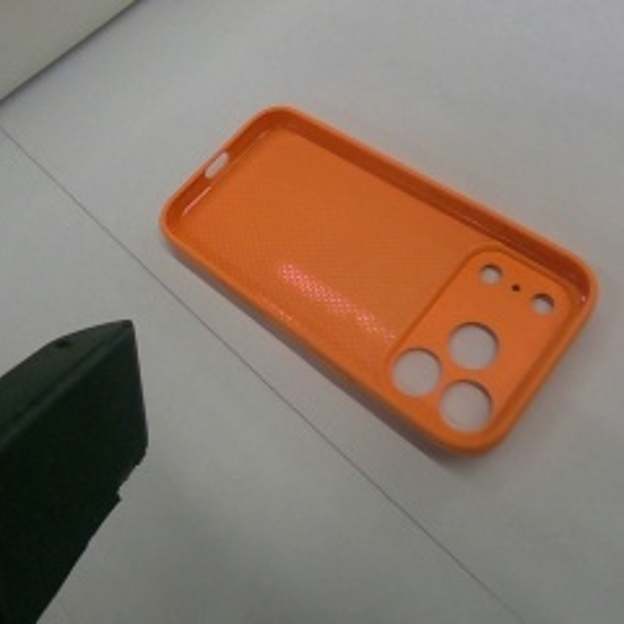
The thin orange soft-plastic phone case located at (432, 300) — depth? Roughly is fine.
The distance between the lens and the thin orange soft-plastic phone case located at (432, 300) is 20 centimeters.
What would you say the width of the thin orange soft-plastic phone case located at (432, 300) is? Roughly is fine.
The estimated width of the thin orange soft-plastic phone case located at (432, 300) is 8 centimeters.
